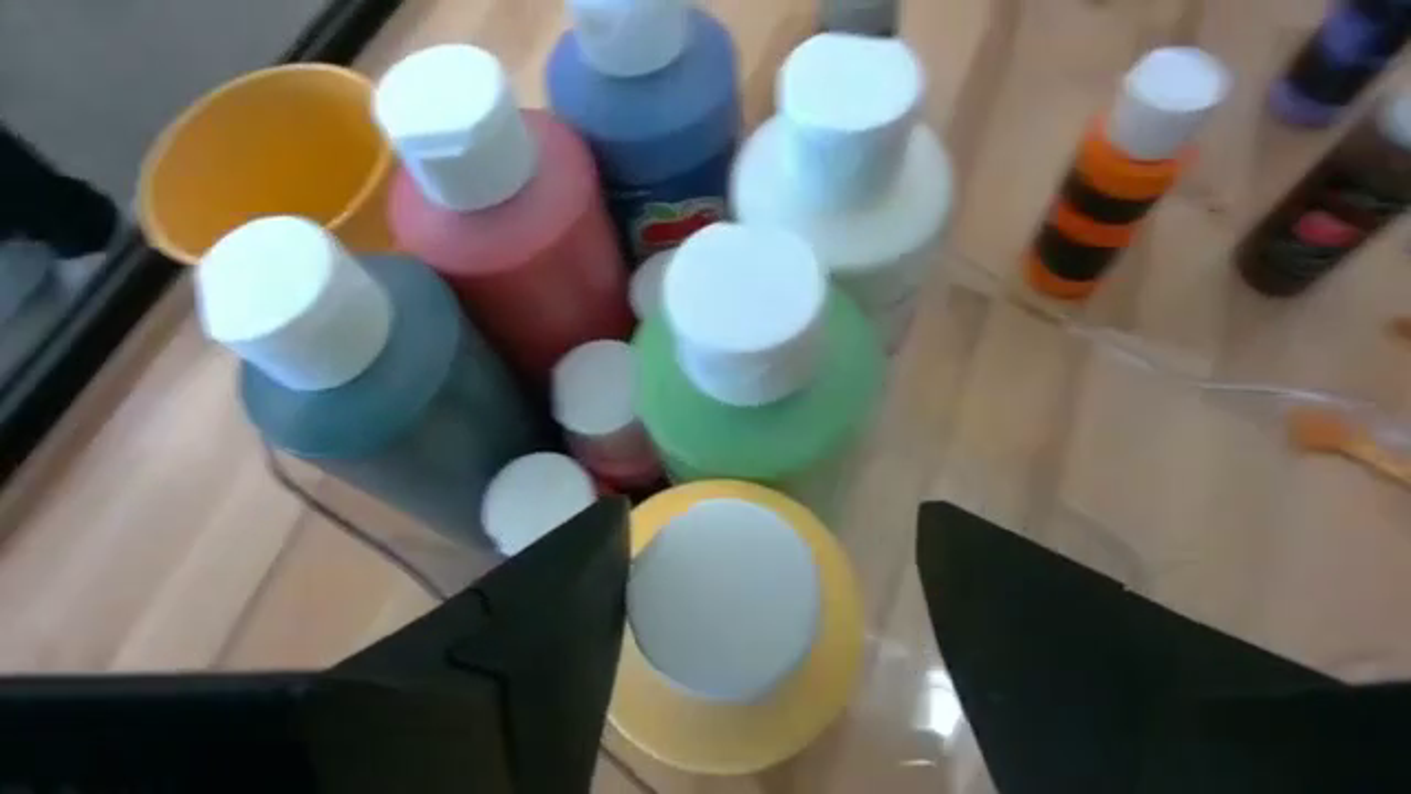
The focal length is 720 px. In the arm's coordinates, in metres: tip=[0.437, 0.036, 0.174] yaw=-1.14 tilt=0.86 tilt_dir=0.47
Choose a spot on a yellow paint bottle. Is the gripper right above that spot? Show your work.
Yellow paint bottle: pixel (722, 607)
Going straight down, the gripper lands at: (765, 681)
Offset right in the picture ≈ -0.008 m
Offset up in the picture ≈ -0.015 m (measured in the arm's xy plane; from this camera angle, the point appears above the landing spot)
Picture right, in the arm's axes = (cos(yaw), sin(yaw)) = (cos(-1.14), sin(-1.14)) = (0.418, -0.909)
Picture up, in the arm's axes = (-sin(yaw), cos(yaw)) = (0.909, 0.418)
Move = offset right · picture right + offset up · picture up = -0.008 · (0.418, -0.909) + (-0.015) · (0.909, 0.418) = (-0.017, 0.001) m
Goal = tip + move = (0.437, 0.036) + (-0.017, 0.001) = (0.420, 0.037) m
Distance to move = √((-0.017)² + 0.001²) = 0.017 m
Lined up (within 0.02 m)? 0.017 < 0.02, so yes
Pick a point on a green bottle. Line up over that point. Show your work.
Green bottle: pixel (746, 362)
Going straight down, the gripper lands at: (765, 681)
Offset right in the picture ≈ -0.004 m
Offset up in the picture ≈ 0.025 m
Picture right, in the arm's axes = (cos(yaw), sin(yaw)) = (cos(-1.14), sin(-1.14)) = (0.418, -0.909)
Picture up, in the arm's axes = (-sin(yaw), cos(yaw)) = (0.909, 0.418)
Move = offset right · picture right + offset up · picture up = -0.004 · (0.418, -0.909) + 0.025 · (0.909, 0.418) = (0.021, 0.014) m
Goal = tip + move = (0.437, 0.036) + (0.021, 0.014) = (0.458, 0.050) m
Distance to move = √(0.021² + 0.014²) = 0.025 m
Lined up to begin with (within 0.02 m)? 0.025 ≥ 0.02, so no
